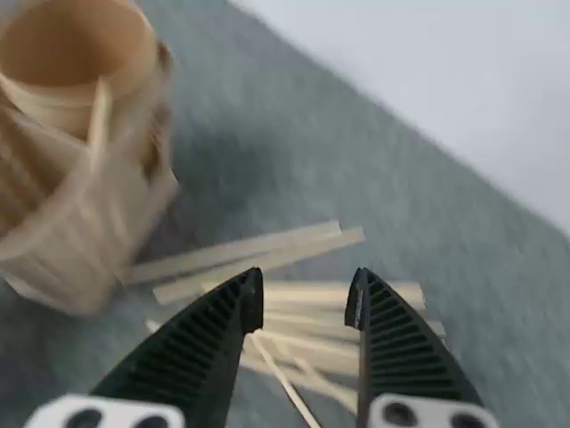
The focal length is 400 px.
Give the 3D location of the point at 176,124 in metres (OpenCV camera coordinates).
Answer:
(-0.103, -0.085, 0.402)

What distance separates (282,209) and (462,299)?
7.37 inches

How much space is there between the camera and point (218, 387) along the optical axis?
0.094 meters

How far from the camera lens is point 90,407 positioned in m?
0.071

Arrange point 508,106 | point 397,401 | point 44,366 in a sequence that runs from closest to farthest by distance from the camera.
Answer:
point 397,401 < point 44,366 < point 508,106

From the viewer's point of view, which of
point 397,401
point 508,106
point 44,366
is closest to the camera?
point 397,401

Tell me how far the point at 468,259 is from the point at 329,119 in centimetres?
20.1

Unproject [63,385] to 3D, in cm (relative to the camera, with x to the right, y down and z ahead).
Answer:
(-15.5, 12.6, 29.0)

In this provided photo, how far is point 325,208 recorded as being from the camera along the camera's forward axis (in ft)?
1.287

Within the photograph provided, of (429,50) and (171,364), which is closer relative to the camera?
(171,364)

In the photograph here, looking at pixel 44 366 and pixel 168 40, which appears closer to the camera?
pixel 44 366

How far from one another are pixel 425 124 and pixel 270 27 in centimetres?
21.1

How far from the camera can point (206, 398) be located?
85 millimetres

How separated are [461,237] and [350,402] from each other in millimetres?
197

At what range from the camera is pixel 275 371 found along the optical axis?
319mm

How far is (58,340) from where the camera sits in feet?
0.990

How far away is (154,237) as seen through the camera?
349mm

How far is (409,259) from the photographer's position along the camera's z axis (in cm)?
38.5

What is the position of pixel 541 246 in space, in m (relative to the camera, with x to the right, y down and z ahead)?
(0.270, 0.038, 0.420)

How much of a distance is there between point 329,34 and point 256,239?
0.777 feet

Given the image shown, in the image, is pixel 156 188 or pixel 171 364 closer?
pixel 171 364

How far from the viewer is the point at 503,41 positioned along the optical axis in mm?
338

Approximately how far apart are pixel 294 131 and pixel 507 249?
0.810 feet
